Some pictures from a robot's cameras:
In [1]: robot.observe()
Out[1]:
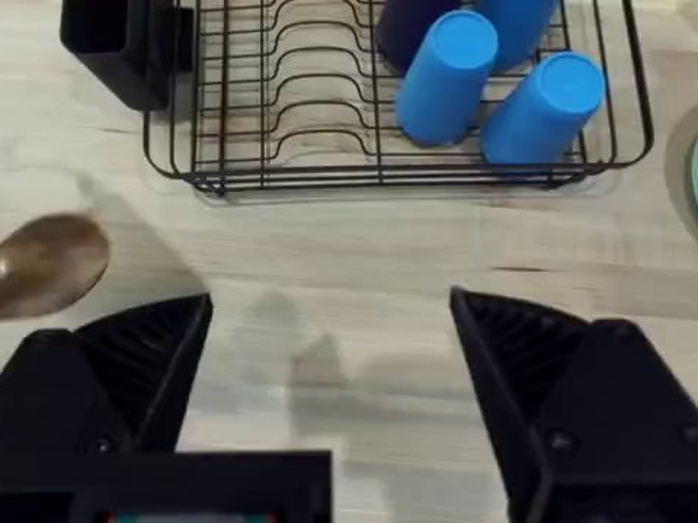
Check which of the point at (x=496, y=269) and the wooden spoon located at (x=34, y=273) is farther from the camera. point at (x=496, y=269)
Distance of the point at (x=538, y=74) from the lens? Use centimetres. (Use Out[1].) 40.0
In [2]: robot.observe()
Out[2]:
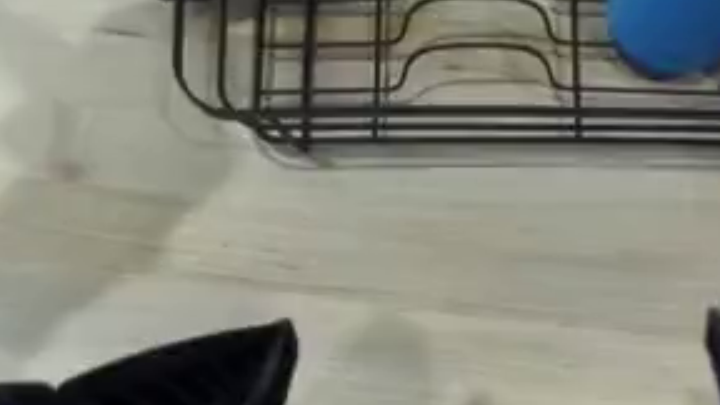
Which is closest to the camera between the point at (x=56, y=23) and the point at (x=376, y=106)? point at (x=376, y=106)
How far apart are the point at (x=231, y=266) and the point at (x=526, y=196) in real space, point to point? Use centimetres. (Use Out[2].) 16.3
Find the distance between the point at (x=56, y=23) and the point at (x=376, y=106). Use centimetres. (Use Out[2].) 20.4
